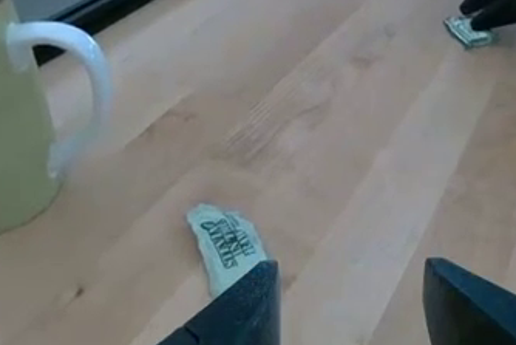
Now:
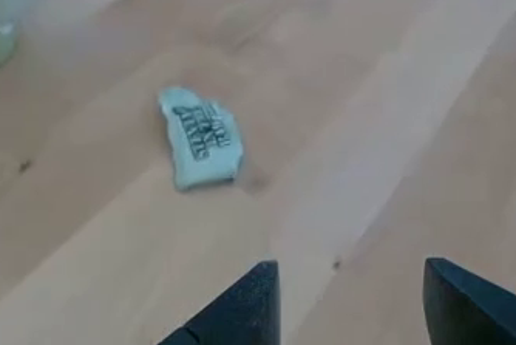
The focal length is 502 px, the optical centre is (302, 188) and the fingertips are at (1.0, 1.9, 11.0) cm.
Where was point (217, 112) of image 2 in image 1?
[239, 222]
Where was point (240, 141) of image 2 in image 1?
[262, 247]
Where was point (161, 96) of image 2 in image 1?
[189, 214]
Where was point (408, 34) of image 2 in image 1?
[400, 128]
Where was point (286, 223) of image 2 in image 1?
[310, 317]
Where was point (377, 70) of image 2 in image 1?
[376, 165]
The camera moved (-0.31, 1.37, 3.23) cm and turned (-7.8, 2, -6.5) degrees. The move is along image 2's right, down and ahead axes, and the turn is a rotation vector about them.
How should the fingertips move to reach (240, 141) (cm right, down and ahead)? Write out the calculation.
Same point in image 1: (262, 247)
Lens distortion: small
Corrected for the turn = (262, 247) rotated by (7.8, -2, 6.5) degrees = (242, 173)
Disparity in y = 173 − 141 = 32 px
Pixels from centre = 173 − 188 = -15 px
Depth = (focal length × move down − pixels from centre × move ahead) / disparity = (502 × 1.37 − (-15) × 3.23) / 32 = (687.74 − (-48.45)) / 32 = 736.19 / 32 = 23.0 cm
Right of the camera = (x − centre x) × depth / focal length = (240 − 302) × 23.0 / 502 = -2.8 cm
Down from the camera = (y − centre y) × depth / focal length = (141 − 188) × 23.0 / 502 = -2.2 cm
Offset = (right, down, depth) − fingertips = (-2.8, -2.2, 23.0) − (1.0, 1.9, 11.0) = (-3.8, -4.1, 12.0) cm
Would the fingertips close on that exact spot? no
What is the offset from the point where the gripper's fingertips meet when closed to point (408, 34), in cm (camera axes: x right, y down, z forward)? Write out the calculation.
Same point in image 1: (400, 128)
Lens distortion: small
Corrected for the turn = (400, 128) rotated by (7.8, -2, 6.5) degrees = (394, 69)
Disparity in y = 69 − 34 = 35 px
Pixels from centre = 69 − 188 = -119 px
Depth = (focal length × move down − pixels from centre × move ahead) / disparity = (502 × 1.37 − (-119) × 3.23) / 35 = (687.74 − (-384.37)) / 35 = 1072.11 / 35 = 30.6 cm
Right of the camera = (x − centre x) × depth / focal length = (408 − 302) × 30.6 / 502 = 6.5 cm
Down from the camera = (y − centre y) × depth / focal length = (34 − 188) × 30.6 / 502 = -9.4 cm
Offset = (right, down, depth) − fingertips = (6.5, -9.4, 30.6) − (1.0, 1.9, 11.0) = (5.5, -11.3, 19.6) cm
Would the fingertips close on that exact spot? no
